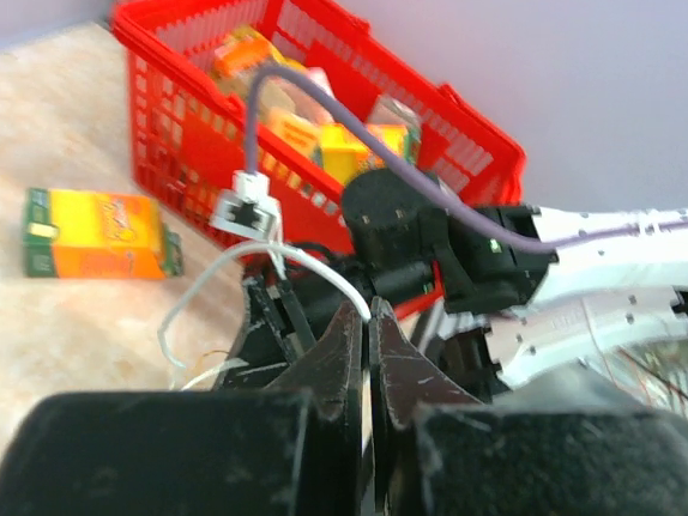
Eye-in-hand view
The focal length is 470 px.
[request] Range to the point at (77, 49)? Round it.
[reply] ~73 cm.
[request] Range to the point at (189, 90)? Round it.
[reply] ~45 cm.
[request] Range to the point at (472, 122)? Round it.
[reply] ~66 cm.
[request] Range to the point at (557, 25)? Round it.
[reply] ~58 cm.
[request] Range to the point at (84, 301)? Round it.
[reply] ~52 cm.
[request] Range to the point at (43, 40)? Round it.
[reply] ~71 cm.
